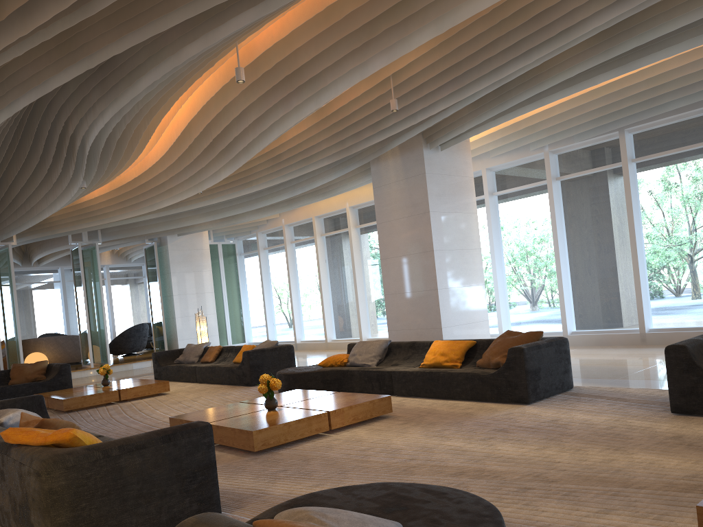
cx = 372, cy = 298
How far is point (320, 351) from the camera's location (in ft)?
51.2

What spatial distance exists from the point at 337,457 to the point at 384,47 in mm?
3822

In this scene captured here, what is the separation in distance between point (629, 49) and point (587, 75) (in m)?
1.10

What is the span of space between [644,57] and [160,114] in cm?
613

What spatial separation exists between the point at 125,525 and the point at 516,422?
3.28m

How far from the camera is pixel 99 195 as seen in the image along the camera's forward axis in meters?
12.8

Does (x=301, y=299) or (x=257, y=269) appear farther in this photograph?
(x=257, y=269)

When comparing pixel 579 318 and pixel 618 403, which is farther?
pixel 579 318

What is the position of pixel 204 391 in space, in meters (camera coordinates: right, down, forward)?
(-2.69, 1.49, 9.74)

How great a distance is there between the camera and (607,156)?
1027 centimetres

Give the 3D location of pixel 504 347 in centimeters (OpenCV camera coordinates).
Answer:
(144, 53, 664)

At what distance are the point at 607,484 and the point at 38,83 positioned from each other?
5.99 m

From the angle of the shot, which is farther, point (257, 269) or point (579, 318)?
point (257, 269)

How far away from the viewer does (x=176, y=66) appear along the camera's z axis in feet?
19.2

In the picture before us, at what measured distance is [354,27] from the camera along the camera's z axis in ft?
18.8

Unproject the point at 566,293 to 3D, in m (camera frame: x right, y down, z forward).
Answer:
(3.46, -0.09, 10.88)

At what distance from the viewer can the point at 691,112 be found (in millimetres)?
9198

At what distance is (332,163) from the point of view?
36.3 ft

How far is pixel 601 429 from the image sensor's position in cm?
471

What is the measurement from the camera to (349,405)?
5.76 metres

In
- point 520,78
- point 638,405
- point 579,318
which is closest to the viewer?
point 638,405

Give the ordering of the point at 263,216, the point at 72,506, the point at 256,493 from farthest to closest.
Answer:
the point at 263,216, the point at 256,493, the point at 72,506

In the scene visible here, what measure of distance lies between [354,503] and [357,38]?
15.6ft
